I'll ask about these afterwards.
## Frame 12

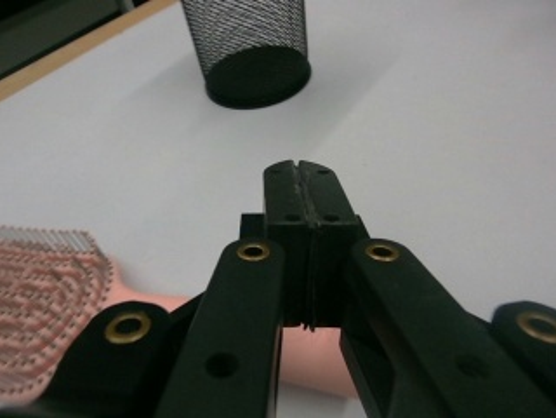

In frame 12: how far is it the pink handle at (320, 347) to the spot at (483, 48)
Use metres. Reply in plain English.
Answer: Roughly 0.265 m.
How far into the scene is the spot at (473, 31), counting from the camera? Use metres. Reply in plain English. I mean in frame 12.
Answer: About 0.302 m from the camera.
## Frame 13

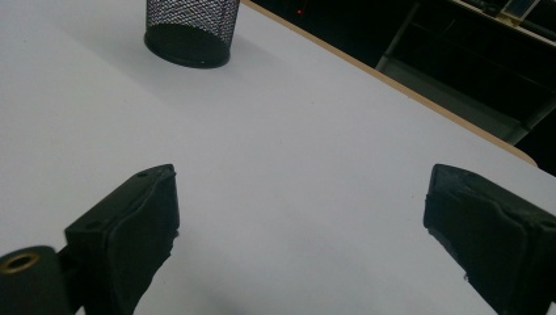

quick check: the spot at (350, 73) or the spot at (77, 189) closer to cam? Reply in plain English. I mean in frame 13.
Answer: Going with the spot at (77, 189).
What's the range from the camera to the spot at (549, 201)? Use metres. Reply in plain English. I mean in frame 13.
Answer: It's 0.294 m away.
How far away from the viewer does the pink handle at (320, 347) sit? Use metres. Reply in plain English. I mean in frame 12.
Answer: That's 0.137 m.
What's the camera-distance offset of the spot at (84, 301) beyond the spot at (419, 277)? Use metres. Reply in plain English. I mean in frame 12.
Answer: 0.102 m.
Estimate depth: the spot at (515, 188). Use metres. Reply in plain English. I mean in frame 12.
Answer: Depth: 0.193 m.
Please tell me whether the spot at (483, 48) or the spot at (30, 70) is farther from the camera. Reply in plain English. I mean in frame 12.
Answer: The spot at (30, 70), by depth.
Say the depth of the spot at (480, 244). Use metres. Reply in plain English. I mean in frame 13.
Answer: Estimated at 0.071 m.
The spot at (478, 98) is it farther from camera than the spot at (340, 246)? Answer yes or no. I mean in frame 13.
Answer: Yes.
